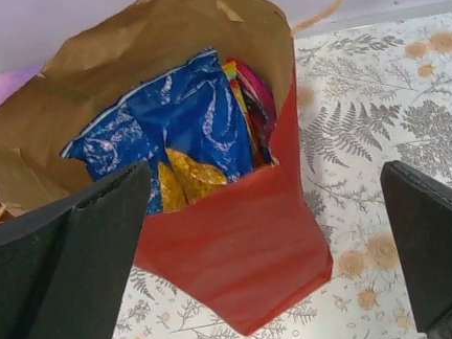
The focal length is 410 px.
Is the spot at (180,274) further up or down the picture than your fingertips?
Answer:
down
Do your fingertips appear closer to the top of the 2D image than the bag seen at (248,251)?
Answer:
yes
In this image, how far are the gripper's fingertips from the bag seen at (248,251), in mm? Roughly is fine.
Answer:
195
